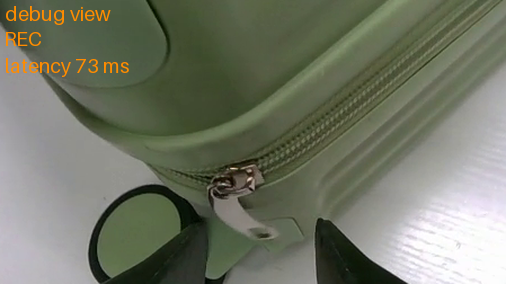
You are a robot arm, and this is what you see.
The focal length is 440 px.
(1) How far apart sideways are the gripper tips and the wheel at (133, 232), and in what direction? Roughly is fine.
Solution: 3 inches left
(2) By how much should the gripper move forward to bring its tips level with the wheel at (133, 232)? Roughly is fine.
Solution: around 2 inches
